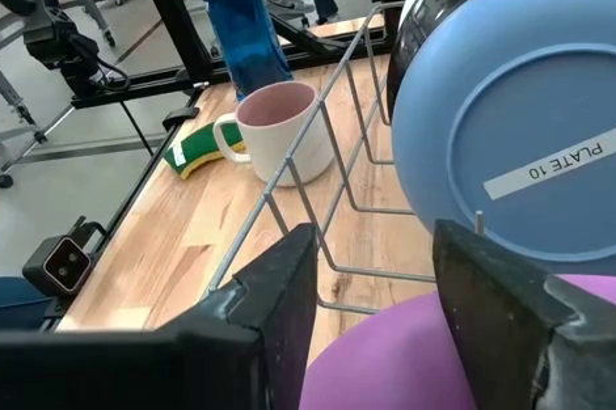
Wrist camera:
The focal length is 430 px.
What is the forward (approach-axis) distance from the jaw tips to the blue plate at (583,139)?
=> 10.8 centimeters
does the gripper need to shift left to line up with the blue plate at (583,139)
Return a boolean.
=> False
